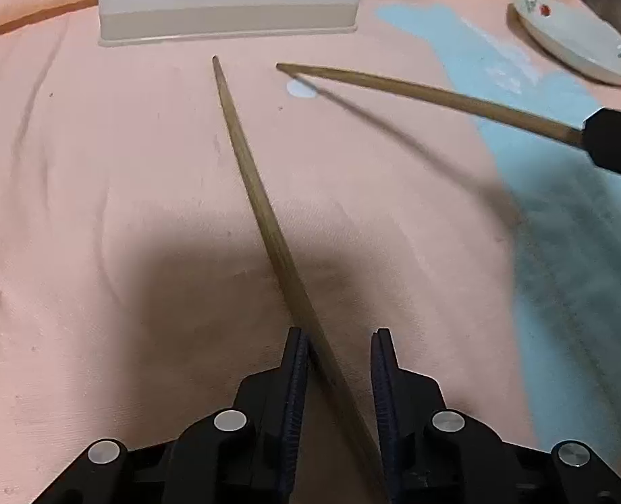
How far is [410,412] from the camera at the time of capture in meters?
0.082

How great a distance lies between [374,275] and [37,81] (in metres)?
0.222

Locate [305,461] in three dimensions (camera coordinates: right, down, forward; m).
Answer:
(-0.002, 0.061, 0.111)

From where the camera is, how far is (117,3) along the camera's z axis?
20.9 centimetres

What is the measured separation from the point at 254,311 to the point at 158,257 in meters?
0.041

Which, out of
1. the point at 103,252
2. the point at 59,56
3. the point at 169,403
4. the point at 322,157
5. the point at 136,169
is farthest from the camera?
the point at 59,56

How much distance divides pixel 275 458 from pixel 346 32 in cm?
29.2

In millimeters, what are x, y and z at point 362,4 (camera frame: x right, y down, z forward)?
(44, -222, 325)

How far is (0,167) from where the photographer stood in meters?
0.154

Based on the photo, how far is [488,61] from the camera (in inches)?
11.73

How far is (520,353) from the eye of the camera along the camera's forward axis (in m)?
0.142

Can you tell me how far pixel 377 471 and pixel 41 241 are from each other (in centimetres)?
14.4

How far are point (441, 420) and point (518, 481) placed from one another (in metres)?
0.021

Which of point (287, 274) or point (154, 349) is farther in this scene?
point (287, 274)

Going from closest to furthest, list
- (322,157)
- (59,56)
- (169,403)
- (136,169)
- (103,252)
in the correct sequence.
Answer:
(169,403)
(103,252)
(136,169)
(322,157)
(59,56)

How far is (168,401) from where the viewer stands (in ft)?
0.378

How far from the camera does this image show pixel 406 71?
0.842ft

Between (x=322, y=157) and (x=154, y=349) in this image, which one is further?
(x=322, y=157)

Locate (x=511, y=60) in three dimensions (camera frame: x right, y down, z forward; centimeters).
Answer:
(17.8, -17.1, 31.2)

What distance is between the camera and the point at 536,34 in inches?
13.15

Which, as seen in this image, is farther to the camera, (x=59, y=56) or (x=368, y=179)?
(x=59, y=56)

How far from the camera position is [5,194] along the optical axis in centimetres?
14.6

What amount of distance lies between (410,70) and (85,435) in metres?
0.274
